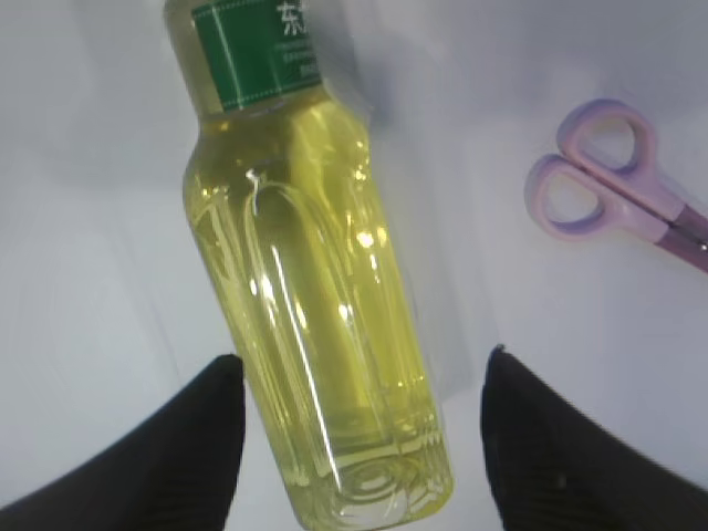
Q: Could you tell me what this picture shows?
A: A clear bottle of yellow liquid with a green label on its neck lies on a white surface near a pair of pinkish-purple scissors, with two dark gripper fingers at the bottom edge.
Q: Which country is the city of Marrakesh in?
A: Marrakesh is in Morocco.
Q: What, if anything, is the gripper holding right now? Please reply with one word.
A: Nothing
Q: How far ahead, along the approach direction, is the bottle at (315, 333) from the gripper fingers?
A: 4.8 cm.
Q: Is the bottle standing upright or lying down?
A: The bottle is lying down on its side.
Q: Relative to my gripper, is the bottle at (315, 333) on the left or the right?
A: Left.
